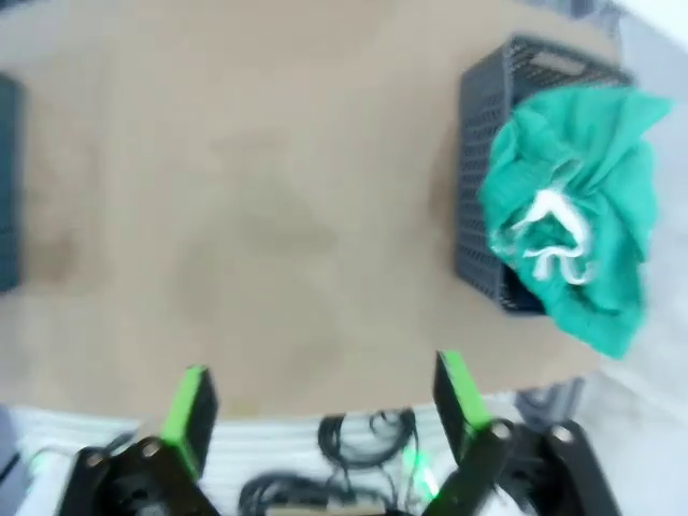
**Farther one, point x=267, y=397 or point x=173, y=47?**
Point x=267, y=397 is further away.

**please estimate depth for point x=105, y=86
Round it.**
Maybe 38 centimetres.

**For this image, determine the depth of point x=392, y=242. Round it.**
Somewhere near 48 centimetres.

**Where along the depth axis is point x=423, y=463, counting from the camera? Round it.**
Maybe 72 centimetres.

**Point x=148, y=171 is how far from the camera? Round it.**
The depth is 41 centimetres.

